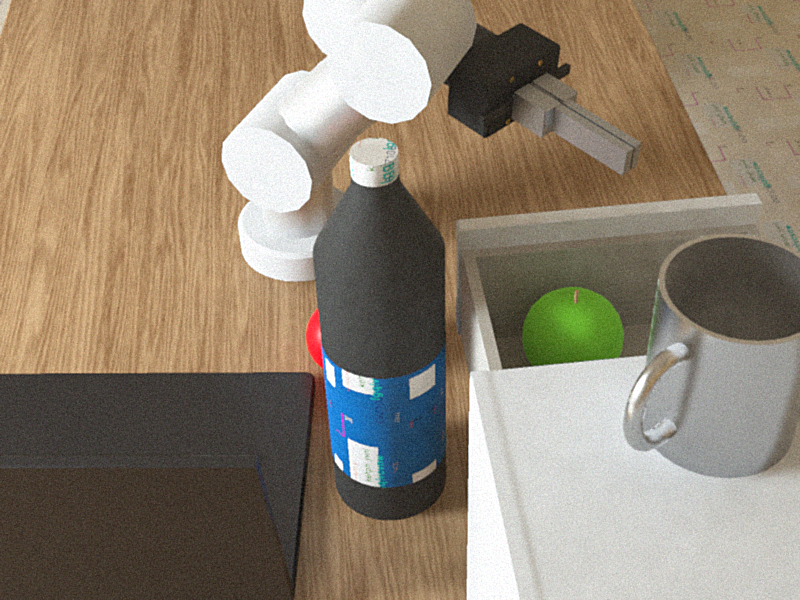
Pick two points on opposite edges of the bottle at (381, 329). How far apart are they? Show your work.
Actual size: about 8.5 cm
Edges: (320, 330), (445, 328)
Apparent size = sqrt((445 - 320)^2 + (330 - 328)^2) = 125 px
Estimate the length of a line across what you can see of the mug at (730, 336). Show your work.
Actual size: about 12.9 cm
Edges: (696, 472), (756, 236)
Apparent size = sqrt((756 - 696)^2 + (472 - 236)^2) = 244 px
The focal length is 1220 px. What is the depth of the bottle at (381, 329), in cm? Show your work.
Depth = focal length * actual size / apparent size = 1220 * 8.5 / 125 = 83.0 cm
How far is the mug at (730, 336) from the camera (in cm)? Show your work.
Depth = focal length * actual size / apparent size = 1220 * 12.9 / 244 = 64.5 cm
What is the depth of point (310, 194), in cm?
106.4
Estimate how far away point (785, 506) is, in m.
0.634
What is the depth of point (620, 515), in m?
0.633
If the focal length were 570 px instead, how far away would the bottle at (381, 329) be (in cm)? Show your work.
Depth = focal length * actual size / apparent size = 570 * 8.5 / 125 = 38.8 cm
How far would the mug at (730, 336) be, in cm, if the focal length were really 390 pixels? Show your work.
Depth = focal length * actual size / apparent size = 390 * 12.9 / 244 = 20.6 cm
